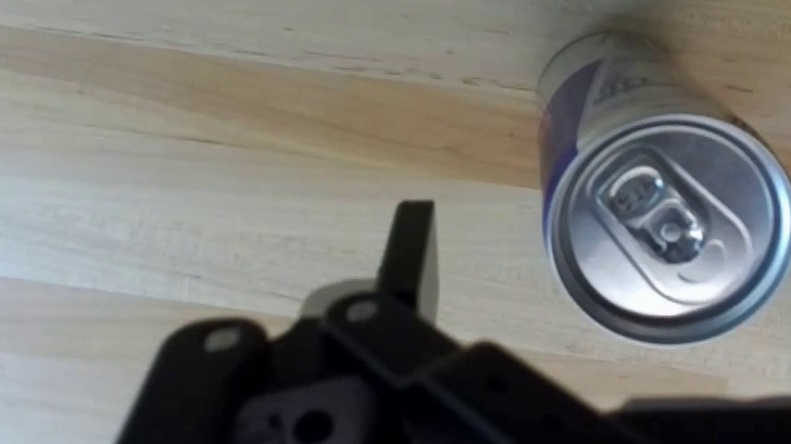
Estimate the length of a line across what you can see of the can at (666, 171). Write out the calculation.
Physical size ≈ 5.4 cm
Edges: (567, 289), (721, 106)
Size in the image = sqrt((721 - 567)^2 + (289 - 106)^2) = 239 px
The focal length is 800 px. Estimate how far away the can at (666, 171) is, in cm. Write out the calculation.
Distance from the camera = focal length * physical size / size in the image = 800 * 5.4 / 239 = 18.1 cm
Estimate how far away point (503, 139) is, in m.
0.309
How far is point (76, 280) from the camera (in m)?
0.330
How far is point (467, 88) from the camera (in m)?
0.304
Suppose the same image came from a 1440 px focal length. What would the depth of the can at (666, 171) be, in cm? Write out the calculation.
Distance from the camera = focal length * physical size / size in the image = 1440 * 5.4 / 239 = 32.5 cm
